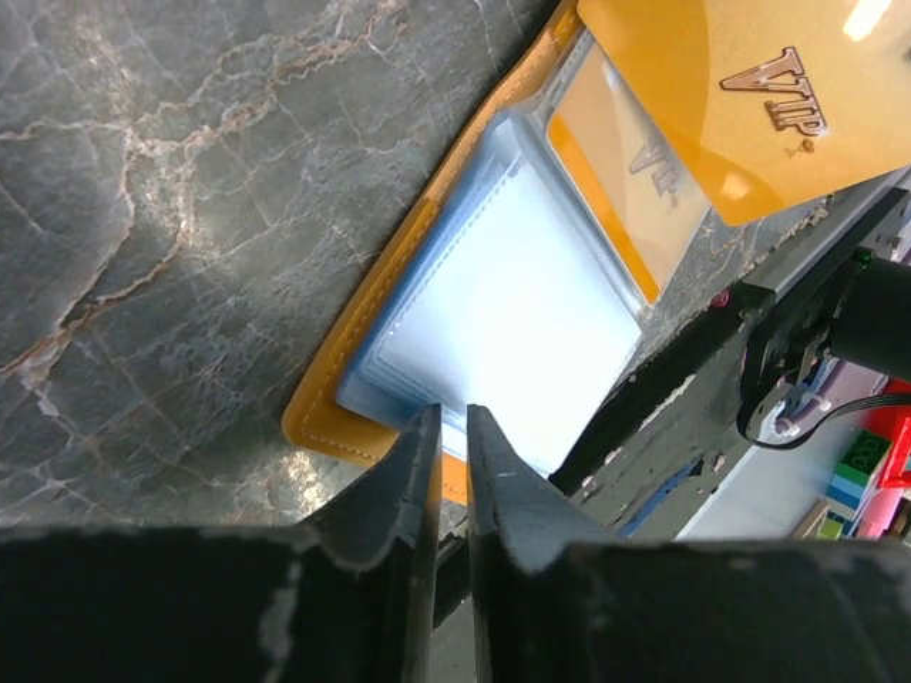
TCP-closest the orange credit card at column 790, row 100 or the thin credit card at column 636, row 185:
thin credit card
